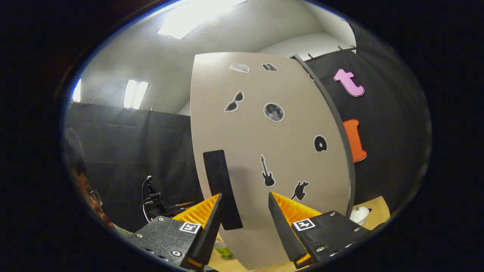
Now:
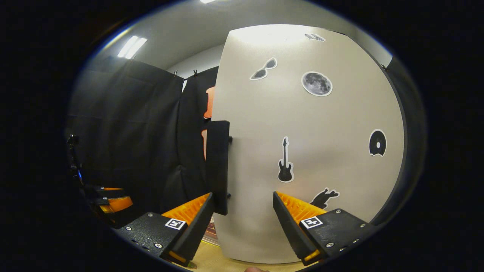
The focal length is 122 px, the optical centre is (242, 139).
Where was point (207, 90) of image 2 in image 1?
hidden
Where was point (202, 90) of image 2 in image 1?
hidden
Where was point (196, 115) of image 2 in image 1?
hidden
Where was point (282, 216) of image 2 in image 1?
on the gripper
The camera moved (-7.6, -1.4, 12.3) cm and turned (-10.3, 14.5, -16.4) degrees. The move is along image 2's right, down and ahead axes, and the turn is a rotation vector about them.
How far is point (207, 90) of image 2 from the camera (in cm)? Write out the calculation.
Match in image 1: hidden, so can't triangulate
Depth by eye ≈ 92.6 cm
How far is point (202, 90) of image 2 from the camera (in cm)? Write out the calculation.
Match in image 1: hidden, so can't triangulate
Depth by eye ≈ 94.6 cm
